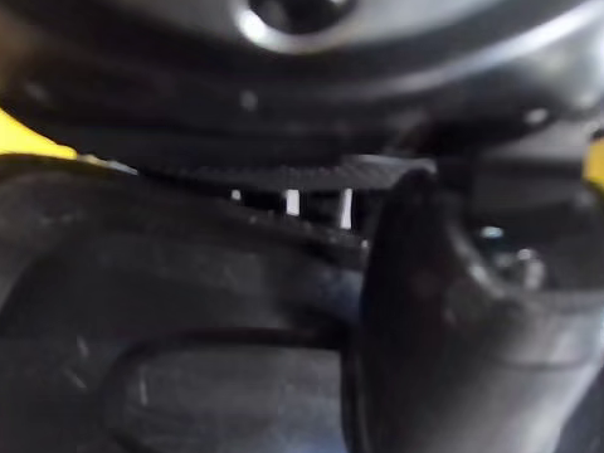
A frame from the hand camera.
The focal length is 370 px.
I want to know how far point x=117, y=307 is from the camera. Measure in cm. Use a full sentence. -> From the viewpoint of this photo, point x=117, y=307 is 7.9 cm away.
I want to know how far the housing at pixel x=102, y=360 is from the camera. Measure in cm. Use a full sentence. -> From the viewpoint of this photo, the housing at pixel x=102, y=360 is 7.6 cm away.
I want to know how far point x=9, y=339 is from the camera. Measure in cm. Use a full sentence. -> From the viewpoint of this photo, point x=9, y=339 is 7.2 cm away.
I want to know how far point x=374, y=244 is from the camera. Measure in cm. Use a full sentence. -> From the viewpoint of this photo, point x=374, y=244 is 7.2 cm away.
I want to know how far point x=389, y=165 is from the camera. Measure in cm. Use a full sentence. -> From the viewpoint of this photo, point x=389, y=165 is 6.6 cm away.
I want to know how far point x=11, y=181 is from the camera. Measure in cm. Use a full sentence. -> From the viewpoint of this photo, point x=11, y=181 is 8.0 cm away.
